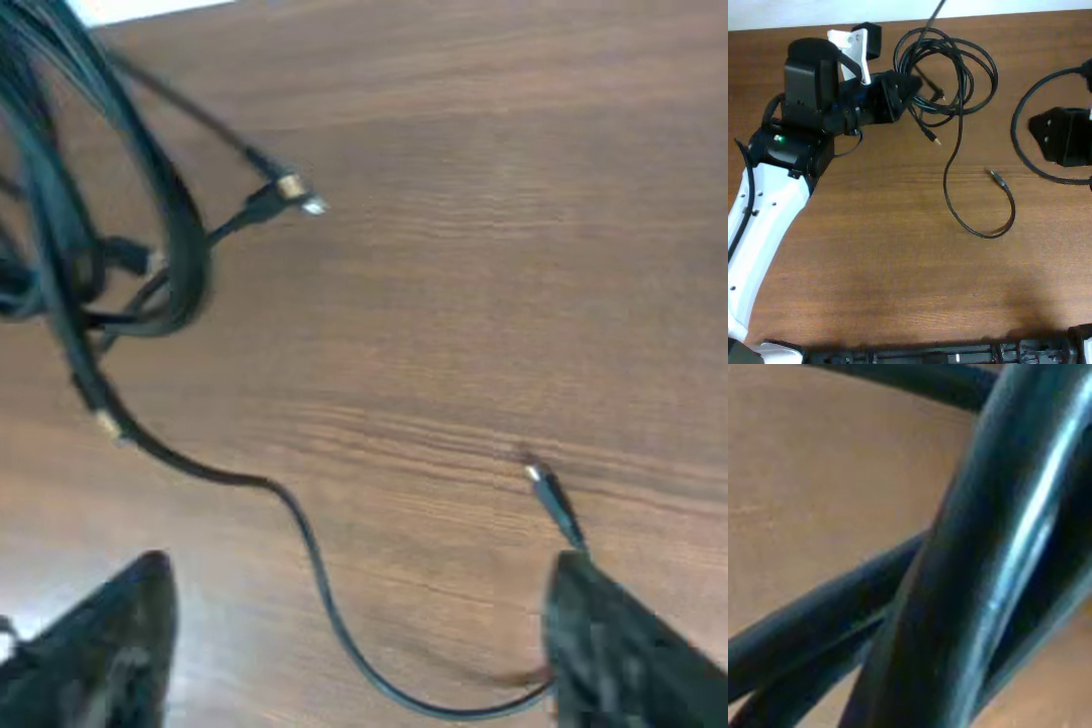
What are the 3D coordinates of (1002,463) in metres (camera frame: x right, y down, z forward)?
(0.007, -0.007, 0.065)

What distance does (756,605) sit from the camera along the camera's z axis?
1.617 ft

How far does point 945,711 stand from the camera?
6.5 centimetres

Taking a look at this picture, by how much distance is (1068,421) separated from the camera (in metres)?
0.066

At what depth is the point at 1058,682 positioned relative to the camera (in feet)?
2.355

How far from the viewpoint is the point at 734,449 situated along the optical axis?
0.528m

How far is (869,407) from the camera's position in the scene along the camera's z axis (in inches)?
26.03

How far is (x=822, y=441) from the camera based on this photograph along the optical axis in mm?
598

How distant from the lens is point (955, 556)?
65 millimetres

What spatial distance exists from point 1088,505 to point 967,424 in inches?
27.48

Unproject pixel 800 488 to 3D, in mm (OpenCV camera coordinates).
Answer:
(-78, -41, 563)

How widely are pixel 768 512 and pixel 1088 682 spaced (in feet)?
1.232

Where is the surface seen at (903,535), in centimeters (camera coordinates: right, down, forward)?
(-0.6, -0.9, 63.0)

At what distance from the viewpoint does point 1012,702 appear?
656mm
